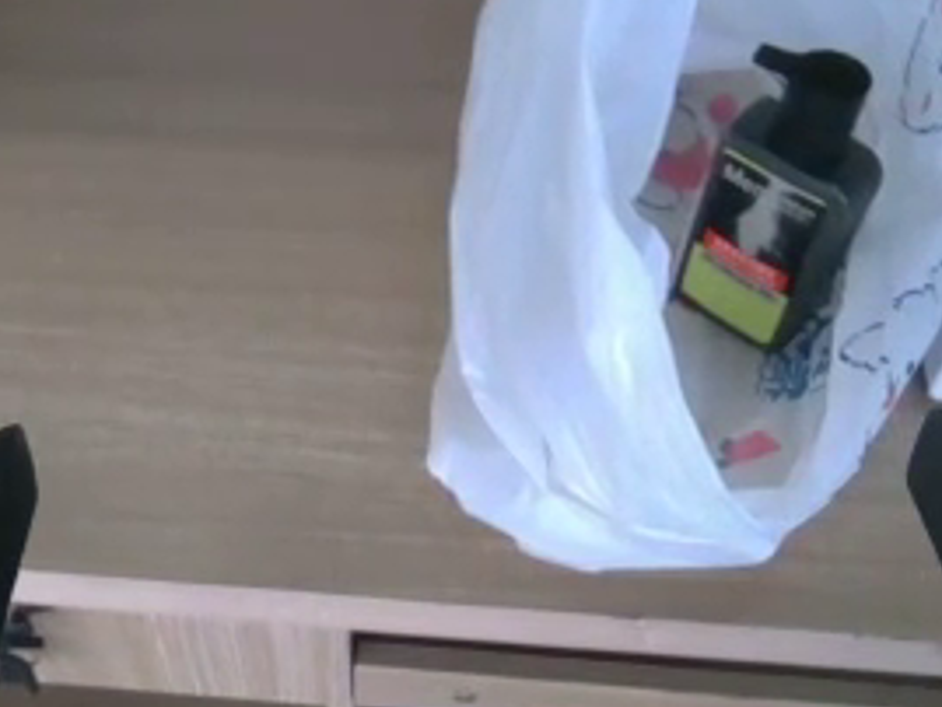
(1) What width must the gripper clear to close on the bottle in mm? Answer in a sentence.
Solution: In reality, the bottle is 61 mm wide.
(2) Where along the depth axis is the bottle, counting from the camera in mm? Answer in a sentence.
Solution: The bottle is at a depth of 457 mm.
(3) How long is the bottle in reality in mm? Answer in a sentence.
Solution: From one end to the other, the bottle is roughly 125 mm.
